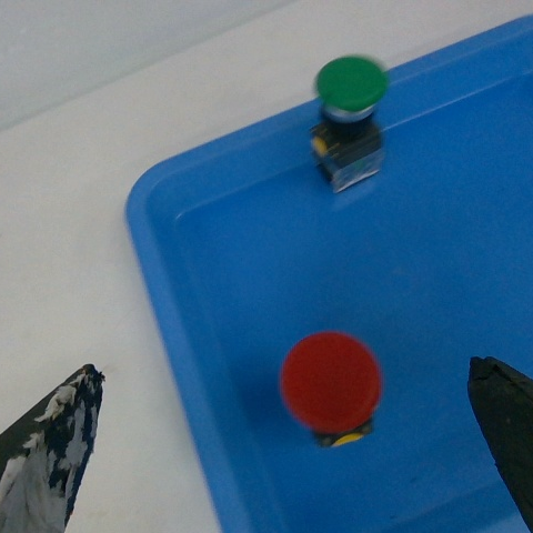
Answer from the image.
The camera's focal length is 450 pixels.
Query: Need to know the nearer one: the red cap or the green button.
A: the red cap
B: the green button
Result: A
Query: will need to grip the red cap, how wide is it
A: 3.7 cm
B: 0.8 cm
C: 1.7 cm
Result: A
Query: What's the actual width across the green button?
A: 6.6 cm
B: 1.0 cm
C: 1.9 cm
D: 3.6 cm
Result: D
